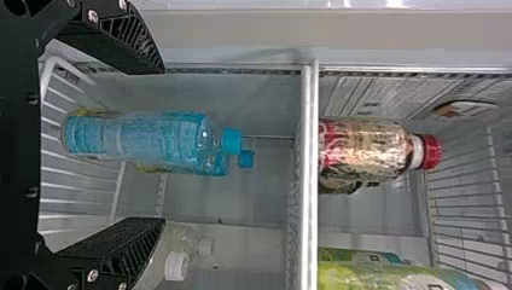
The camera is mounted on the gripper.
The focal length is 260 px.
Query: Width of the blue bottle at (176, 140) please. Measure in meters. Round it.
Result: about 0.06 meters
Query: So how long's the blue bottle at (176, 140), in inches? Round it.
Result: about 8 inches
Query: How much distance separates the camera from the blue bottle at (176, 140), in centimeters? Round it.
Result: about 28 centimeters
